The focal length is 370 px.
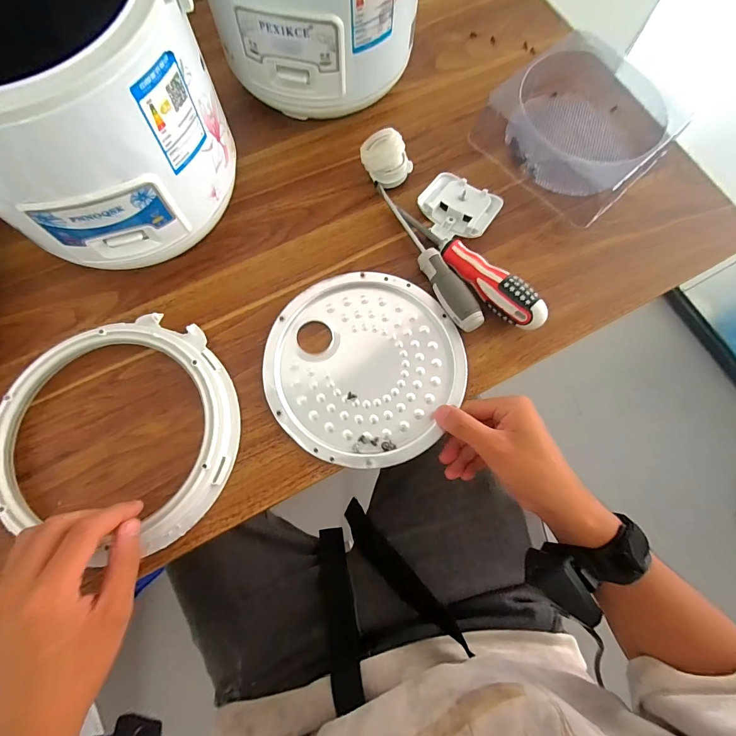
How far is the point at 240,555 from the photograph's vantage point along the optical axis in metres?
0.46

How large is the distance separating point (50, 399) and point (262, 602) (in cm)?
31.6

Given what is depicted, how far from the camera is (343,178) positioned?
1.317 feet

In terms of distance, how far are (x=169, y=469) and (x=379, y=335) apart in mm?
217

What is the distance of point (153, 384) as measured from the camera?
337mm

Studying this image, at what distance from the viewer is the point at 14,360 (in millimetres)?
335

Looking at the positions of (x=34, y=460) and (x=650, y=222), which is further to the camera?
(x=650, y=222)

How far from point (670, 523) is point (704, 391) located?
443 mm

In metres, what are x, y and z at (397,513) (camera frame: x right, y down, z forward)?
(0.038, 0.185, 0.473)

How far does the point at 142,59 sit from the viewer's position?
0.22 meters

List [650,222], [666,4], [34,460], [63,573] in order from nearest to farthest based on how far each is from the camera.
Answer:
[63,573], [34,460], [650,222], [666,4]

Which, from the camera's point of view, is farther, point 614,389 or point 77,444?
point 614,389

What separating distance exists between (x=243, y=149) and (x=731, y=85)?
1445 millimetres

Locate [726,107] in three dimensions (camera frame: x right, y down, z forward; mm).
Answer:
(1037, -753, 1078)

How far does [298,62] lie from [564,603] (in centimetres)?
51.7

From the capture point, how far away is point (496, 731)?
25.6 cm

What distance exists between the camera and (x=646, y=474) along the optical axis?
4.215 ft

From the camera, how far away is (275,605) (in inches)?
17.37

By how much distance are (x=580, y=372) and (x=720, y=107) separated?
0.88 m

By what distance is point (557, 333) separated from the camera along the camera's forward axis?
1.184 feet

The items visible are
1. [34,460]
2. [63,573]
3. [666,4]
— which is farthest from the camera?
[666,4]

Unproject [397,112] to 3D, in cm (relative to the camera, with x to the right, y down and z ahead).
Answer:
(3.5, -29.7, 43.4)

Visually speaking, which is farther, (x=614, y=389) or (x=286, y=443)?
(x=614, y=389)
